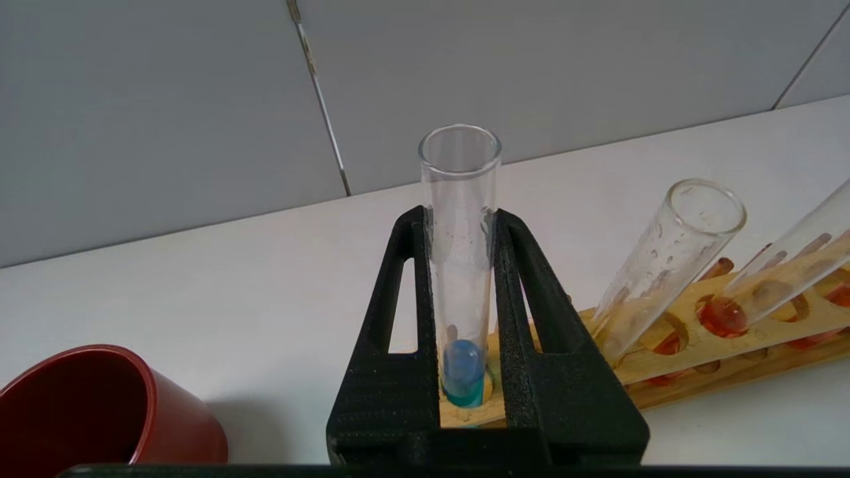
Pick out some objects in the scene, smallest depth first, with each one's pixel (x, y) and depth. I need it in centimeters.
- red cup: [99, 403], 22.7 cm
- wooden test tube rack: [709, 362], 24.8 cm

